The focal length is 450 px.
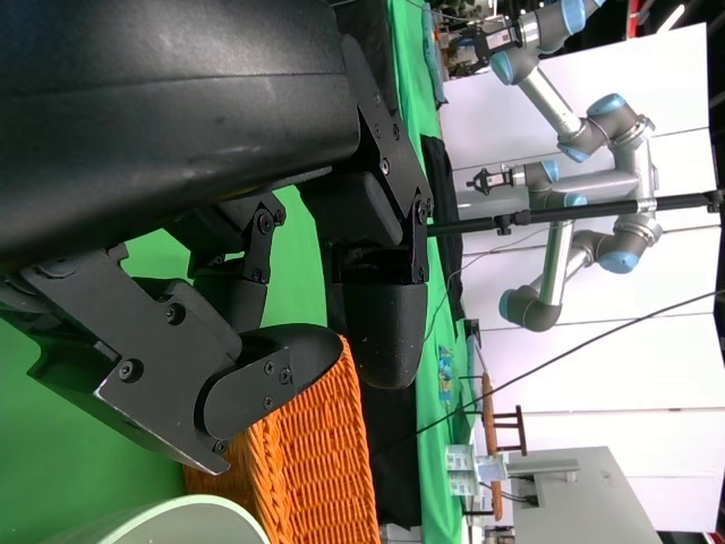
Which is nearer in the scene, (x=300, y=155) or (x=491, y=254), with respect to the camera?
(x=300, y=155)

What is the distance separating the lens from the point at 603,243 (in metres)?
1.56

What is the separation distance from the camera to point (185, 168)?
64 millimetres

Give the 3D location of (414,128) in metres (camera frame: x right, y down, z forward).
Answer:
(0.093, -0.306, 0.938)

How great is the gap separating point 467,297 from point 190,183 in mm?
2000

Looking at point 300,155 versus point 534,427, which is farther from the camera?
point 534,427

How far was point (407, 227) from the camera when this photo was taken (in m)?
0.13

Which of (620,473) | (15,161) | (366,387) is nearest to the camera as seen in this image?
(15,161)

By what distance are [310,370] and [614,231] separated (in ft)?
5.53

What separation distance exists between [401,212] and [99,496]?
241mm

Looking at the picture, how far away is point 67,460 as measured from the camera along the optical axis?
22.6 cm

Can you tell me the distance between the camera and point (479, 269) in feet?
6.40

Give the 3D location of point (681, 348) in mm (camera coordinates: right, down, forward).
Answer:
(1262, 306, 1768)

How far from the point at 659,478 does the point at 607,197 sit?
1.26 m

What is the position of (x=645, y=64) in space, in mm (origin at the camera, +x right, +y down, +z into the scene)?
(1024, -778, 1623)

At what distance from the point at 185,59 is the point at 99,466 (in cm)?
25.8

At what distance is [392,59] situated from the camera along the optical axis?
0.82 meters

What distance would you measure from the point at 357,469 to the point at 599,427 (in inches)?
71.60

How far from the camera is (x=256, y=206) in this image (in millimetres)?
152

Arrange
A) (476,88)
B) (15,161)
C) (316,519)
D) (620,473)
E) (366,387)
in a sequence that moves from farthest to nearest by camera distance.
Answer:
(476,88) > (620,473) > (366,387) > (316,519) > (15,161)

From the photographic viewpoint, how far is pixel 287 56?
0.08m

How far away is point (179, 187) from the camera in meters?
0.07

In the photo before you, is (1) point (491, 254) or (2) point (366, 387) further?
(1) point (491, 254)
